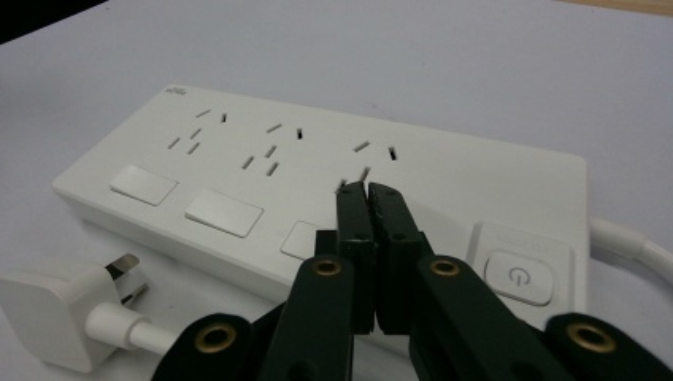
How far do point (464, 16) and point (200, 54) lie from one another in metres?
0.21

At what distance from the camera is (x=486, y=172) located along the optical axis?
0.13 metres

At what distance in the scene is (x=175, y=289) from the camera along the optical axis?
14.0cm

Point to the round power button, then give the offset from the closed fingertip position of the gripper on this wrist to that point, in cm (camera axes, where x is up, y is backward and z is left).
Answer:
(518, 277), offset (-1.8, 1.4, -4.4)

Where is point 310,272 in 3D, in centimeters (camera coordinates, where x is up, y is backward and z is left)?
(-1.6, -6.8, 0.5)

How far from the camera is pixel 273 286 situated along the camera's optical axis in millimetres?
117

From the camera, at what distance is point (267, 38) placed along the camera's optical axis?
27.7 cm

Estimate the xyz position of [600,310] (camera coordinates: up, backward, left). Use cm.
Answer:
(-4.0, -11.5, -8.9)

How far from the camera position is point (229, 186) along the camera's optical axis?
0.459 ft

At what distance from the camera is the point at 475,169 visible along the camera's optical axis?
0.13 meters

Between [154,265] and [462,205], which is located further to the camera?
[154,265]

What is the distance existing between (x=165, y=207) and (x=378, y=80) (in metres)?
0.15

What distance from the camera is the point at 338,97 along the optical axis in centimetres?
21.2

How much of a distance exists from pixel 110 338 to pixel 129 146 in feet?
0.31

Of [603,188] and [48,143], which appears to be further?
[48,143]

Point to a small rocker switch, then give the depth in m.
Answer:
(303, 238), 0.118 m

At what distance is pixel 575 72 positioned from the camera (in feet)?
0.66

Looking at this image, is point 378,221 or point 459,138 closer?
point 378,221
